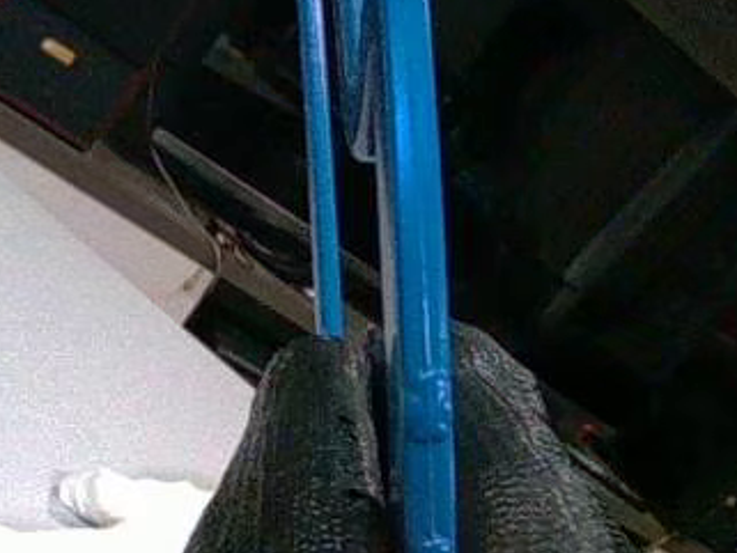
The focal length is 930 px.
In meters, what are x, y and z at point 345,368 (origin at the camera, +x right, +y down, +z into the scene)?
(-0.002, 0.008, 0.082)

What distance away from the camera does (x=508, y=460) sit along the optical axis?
0.070 metres

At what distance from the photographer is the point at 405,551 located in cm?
6.4

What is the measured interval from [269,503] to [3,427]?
405 mm

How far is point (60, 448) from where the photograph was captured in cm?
44.9

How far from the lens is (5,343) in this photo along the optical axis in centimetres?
50.6

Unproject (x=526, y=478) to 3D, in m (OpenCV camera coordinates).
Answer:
(0.011, 0.015, 0.068)

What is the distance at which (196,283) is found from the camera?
1413mm

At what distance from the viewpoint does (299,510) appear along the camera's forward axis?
0.064 meters

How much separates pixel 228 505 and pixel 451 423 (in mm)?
18

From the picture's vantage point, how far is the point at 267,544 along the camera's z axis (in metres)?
0.063

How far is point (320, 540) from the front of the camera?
0.062 m

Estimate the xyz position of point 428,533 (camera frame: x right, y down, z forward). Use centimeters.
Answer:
(0.4, 1.8, 6.4)

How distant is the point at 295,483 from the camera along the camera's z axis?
67mm
